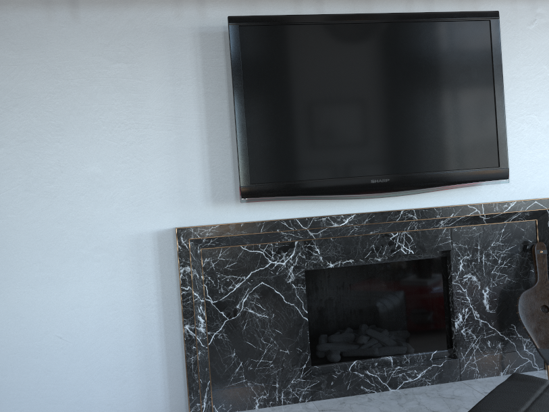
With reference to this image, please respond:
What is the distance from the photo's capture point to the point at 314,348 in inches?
100

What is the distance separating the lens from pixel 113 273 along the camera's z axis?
7.75 ft

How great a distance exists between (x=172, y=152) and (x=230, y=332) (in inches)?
30.0

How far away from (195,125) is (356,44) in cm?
73

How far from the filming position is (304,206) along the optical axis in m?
2.51

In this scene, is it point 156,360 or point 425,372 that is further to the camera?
point 425,372

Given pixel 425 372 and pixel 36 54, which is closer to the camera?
pixel 36 54

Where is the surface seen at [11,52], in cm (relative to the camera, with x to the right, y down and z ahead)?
(-101, -59, 228)

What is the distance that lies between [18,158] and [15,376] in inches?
33.1

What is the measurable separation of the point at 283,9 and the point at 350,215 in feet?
2.96

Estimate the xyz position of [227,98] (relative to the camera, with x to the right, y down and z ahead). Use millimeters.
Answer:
(-191, -441, 2443)

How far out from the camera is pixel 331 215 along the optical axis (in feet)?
8.06

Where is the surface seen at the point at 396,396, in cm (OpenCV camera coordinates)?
(50, 79, 249)

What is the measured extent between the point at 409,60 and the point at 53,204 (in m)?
1.54

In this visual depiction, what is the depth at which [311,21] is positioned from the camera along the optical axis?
93.8 inches

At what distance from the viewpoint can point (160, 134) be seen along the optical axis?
7.85 feet

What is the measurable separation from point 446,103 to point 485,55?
10.7 inches

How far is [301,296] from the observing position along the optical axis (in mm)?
2482

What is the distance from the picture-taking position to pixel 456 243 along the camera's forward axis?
8.58 ft

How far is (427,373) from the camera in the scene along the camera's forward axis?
260cm
